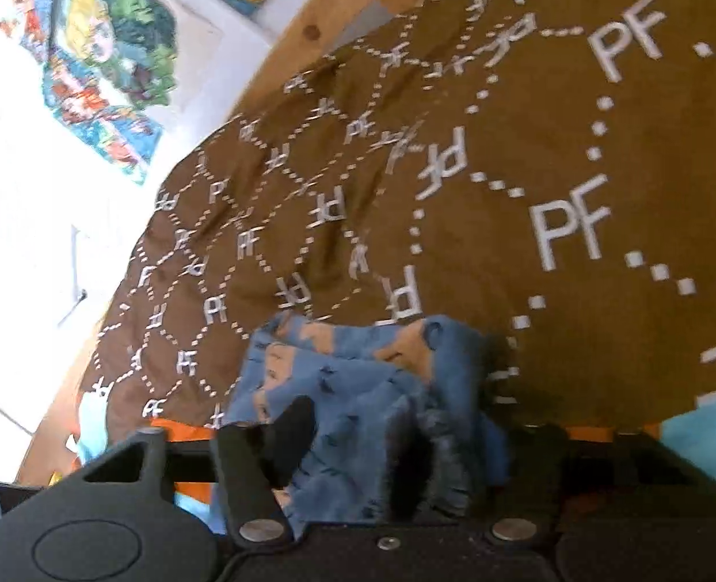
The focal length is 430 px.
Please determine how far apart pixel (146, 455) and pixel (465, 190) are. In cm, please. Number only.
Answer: 14.8
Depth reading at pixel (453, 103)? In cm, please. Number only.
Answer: 19.8
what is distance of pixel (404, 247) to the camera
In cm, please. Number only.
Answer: 20.6
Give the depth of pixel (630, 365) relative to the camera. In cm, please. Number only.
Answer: 10.3
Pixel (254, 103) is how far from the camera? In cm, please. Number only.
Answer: 52.2
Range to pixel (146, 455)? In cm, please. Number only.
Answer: 7.6
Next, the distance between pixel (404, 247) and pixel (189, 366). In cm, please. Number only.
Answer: 29.7
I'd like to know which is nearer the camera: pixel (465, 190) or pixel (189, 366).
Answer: pixel (465, 190)
